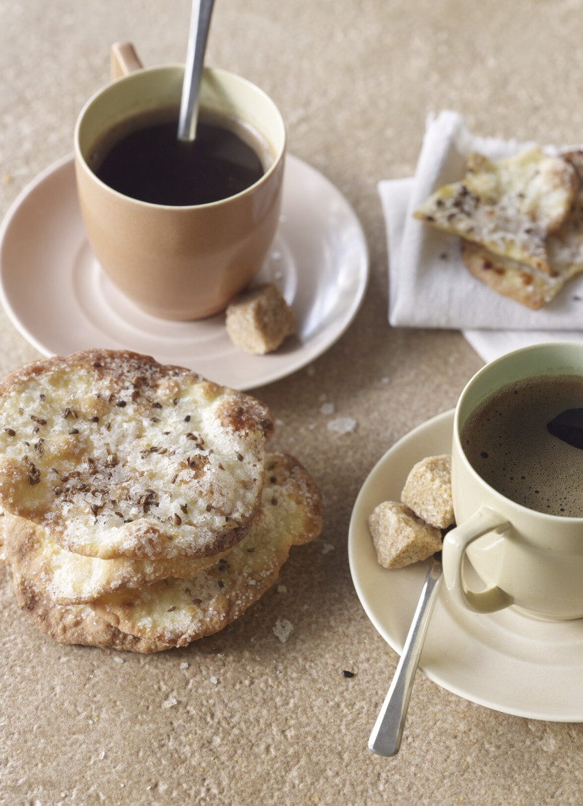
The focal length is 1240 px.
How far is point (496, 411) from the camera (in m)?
0.403
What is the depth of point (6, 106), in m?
0.592
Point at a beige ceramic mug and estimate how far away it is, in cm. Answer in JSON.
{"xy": [180, 235], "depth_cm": 44.8}
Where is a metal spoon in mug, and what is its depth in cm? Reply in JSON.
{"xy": [406, 669], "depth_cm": 38.7}
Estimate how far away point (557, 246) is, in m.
0.510
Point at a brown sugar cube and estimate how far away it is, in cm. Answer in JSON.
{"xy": [431, 491], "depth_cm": 41.8}
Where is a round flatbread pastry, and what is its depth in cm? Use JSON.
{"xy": [231, 573], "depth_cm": 41.0}
